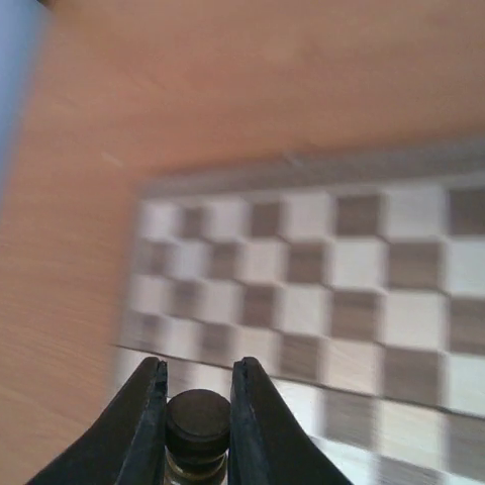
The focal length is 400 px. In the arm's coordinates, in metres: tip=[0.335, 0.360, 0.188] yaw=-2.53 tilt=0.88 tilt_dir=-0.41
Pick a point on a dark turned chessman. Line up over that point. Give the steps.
Dark turned chessman: pixel (195, 437)
Where the gripper would land: (354, 352)
Gap right in the picture ≈ 0.009 m, ignoring height (the point only appears left of the landing spot because of the viewpoint)
Gap up in the picture ≈ -0.010 m
Picture right, in the arm's axes = (cos(yaw), sin(yaw)) = (cos(-2.53), sin(-2.53)) = (-0.819, -0.574)
Picture up, in the arm's axes = (-sin(yaw), cos(yaw)) = (0.574, -0.819)
Move = gap right * picture right + gap up * picture up = 0.009 * (-0.819, -0.574) + (-0.010) * (0.574, -0.819) = (-0.013, 0.003) m
Goal = tip + move = (0.335, 0.360) + (-0.013, 0.003) = (0.322, 0.363) m
Length of the move = sqrt((-0.013)^2 + 0.003^2) = 0.013 m
Lined up before the move (within 0.02 m)? 0.013 < 0.02, so yes
